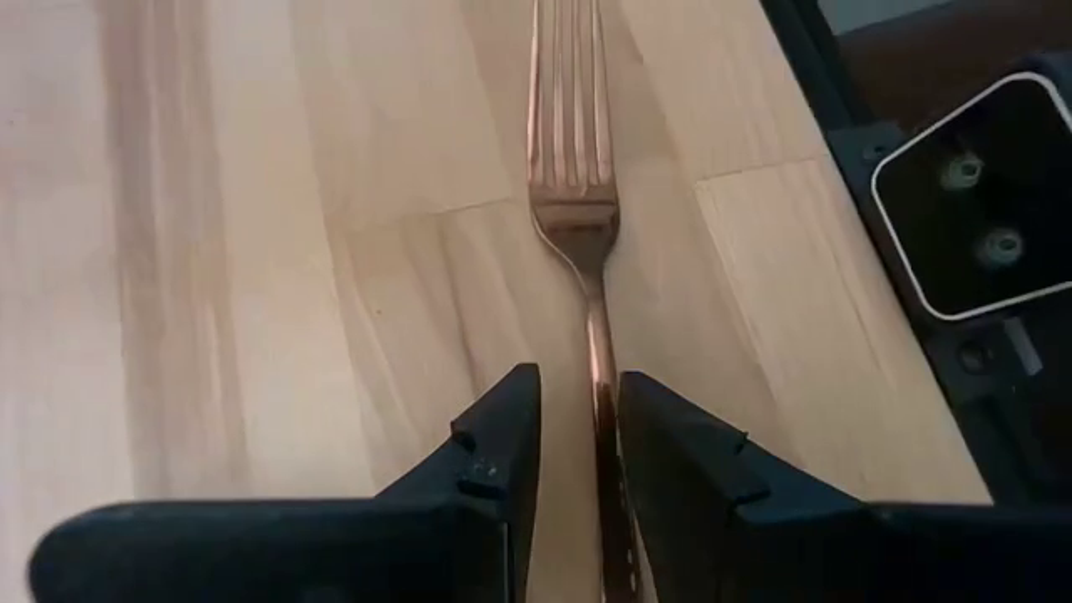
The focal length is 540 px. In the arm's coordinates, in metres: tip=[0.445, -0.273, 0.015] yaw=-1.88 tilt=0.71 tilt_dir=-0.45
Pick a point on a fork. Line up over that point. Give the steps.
Fork: at (570, 185)
Where the gripper would land: (576, 413)
Error right in the image ≈ -0.002 m
Error up in the image ≈ 0.056 m
Image right, in the arm's axes = (cos(yaw), sin(yaw)) = (cos(-1.88), sin(-1.88)) = (-0.304, -0.953)
Image up, in the arm's axes = (-sin(yaw), cos(yaw)) = (0.953, -0.304)
Move = error right * image right + error up * image up = -0.002 * (-0.304, -0.953) + 0.056 * (0.953, -0.304) = (0.054, -0.015) m
Goal = tip + move = (0.445, -0.273) + (0.054, -0.015) = (0.499, -0.288) m
Length of the move = sqrt(0.054^2 + (-0.015)^2) = 0.056 m
Lined up already (within 0.02 m)? 0.056 >= 0.02, so no
